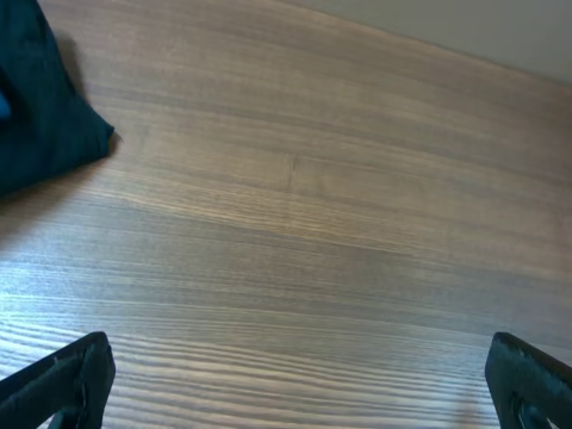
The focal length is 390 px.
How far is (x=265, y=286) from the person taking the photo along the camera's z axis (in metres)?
0.379

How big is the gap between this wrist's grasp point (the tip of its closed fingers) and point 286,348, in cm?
27.7

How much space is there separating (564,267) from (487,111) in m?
0.251

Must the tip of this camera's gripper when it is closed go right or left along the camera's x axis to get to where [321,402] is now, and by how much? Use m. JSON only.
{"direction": "right", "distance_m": 0.028}

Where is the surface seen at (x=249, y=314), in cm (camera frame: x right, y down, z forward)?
(-3.4, 9.3, 36.4)

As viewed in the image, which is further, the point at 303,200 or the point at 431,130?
the point at 431,130

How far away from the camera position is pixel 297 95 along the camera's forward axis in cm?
49.9

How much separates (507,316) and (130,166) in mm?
442

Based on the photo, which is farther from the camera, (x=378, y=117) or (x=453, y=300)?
(x=378, y=117)

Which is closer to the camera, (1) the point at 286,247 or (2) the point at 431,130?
(1) the point at 286,247

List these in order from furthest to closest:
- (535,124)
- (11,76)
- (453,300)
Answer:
1. (535,124)
2. (453,300)
3. (11,76)

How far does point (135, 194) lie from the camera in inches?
15.41

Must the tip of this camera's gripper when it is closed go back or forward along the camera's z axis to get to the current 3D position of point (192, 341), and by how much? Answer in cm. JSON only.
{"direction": "forward", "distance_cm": 24.7}

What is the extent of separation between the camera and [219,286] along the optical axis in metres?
0.369

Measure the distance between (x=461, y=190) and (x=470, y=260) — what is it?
0.322ft

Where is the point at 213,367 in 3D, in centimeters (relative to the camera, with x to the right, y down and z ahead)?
(-6.2, 13.3, 33.7)

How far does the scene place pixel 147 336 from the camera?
33.6 cm

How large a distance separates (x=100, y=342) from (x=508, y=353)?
94 mm

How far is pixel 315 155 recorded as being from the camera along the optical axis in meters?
0.463

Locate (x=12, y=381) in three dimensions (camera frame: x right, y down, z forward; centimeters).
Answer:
(-4.8, 3.0, 7.0)

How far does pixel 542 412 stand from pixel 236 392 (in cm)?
29.7

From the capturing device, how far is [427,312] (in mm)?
405

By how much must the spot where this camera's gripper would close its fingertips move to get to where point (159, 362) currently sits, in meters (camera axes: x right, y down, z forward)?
(-0.110, 0.091, 0.234)

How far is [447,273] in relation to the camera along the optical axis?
16.98 inches

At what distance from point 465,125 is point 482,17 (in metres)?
0.176

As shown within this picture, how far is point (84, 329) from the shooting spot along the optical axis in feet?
1.076

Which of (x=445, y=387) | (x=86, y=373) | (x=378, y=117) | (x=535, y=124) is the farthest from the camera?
(x=535, y=124)
